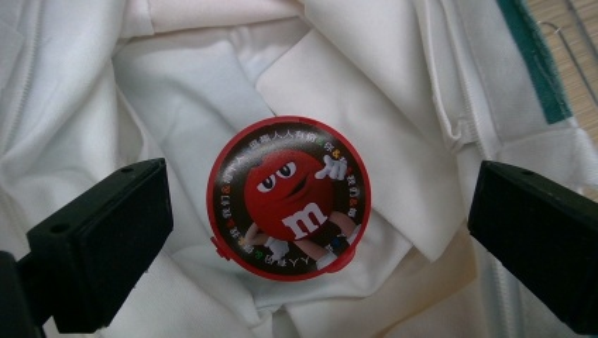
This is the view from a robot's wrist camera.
How much is the width of the round red candy tin? (Unit: centimetres) Number only.
Answer: 6.3
